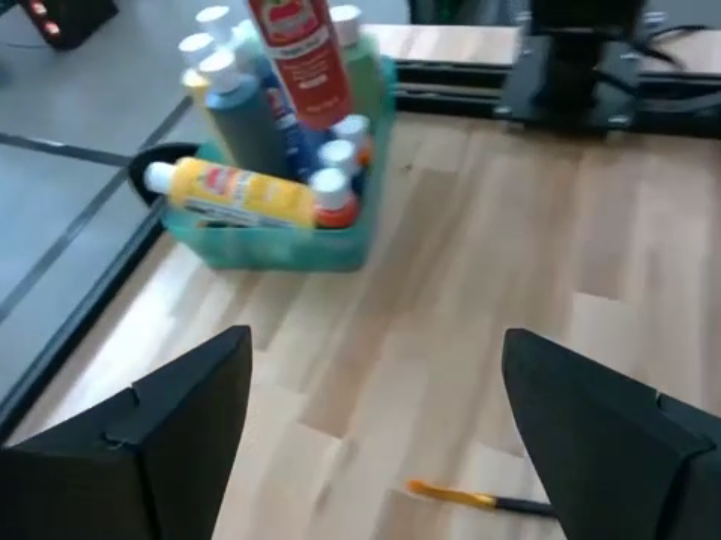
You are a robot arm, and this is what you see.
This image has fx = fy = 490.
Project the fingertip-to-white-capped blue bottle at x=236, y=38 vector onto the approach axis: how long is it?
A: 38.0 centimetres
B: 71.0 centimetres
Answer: A
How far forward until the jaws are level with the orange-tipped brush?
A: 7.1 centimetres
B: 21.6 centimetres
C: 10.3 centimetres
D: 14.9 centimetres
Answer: D
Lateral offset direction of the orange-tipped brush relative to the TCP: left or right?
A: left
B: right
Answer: B
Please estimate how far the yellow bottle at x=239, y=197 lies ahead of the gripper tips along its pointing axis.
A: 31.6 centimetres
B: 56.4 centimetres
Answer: A
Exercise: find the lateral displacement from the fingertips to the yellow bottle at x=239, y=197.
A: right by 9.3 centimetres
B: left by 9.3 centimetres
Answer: B
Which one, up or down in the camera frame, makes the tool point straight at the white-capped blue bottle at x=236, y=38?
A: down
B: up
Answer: B
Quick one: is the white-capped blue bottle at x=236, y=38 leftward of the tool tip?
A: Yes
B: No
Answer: A
